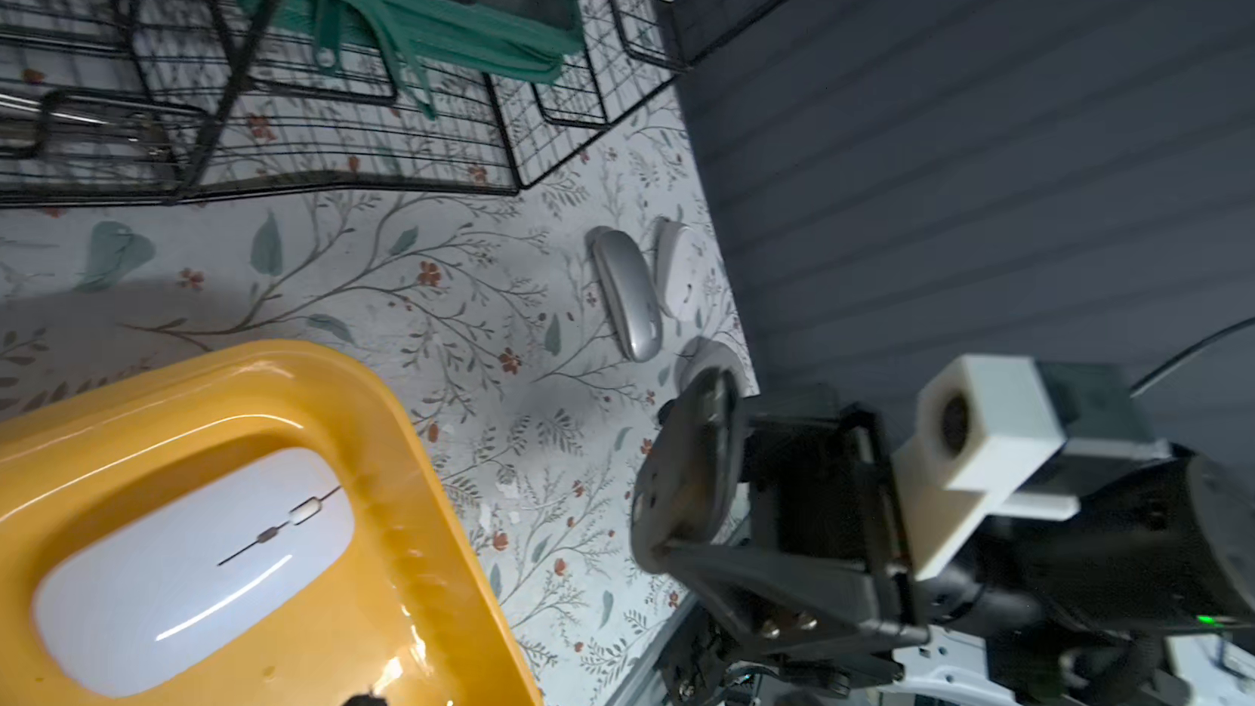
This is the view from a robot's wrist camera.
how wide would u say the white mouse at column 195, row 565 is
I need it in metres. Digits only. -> 0.056
